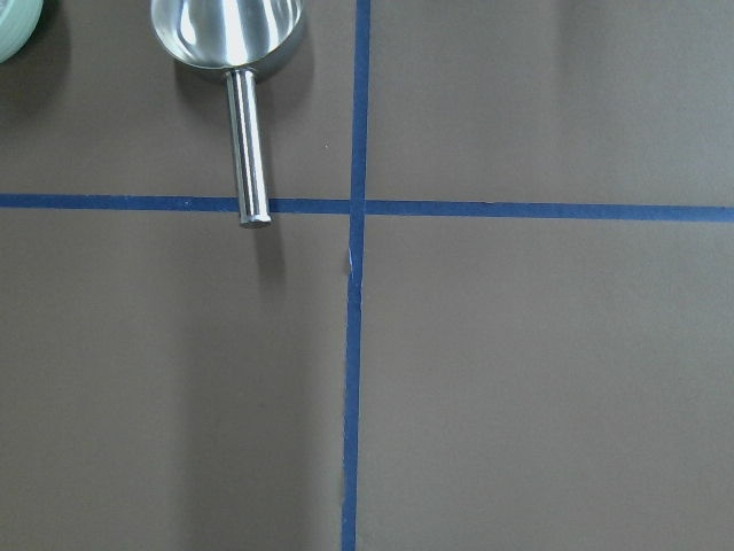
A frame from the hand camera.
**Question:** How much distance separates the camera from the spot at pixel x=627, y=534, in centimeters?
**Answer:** about 36.0 centimetres

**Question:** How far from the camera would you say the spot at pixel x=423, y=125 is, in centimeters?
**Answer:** about 36.5 centimetres

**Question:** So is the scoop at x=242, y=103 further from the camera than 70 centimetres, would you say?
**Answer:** nope

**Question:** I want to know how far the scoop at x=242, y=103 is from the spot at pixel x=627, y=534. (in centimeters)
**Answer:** about 38.0 centimetres

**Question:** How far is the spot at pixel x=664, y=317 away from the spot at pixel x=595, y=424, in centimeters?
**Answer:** about 8.6 centimetres

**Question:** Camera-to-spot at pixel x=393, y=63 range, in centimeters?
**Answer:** about 36.5 centimetres

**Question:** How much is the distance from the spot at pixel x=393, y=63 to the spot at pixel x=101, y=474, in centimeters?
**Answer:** about 35.1 centimetres

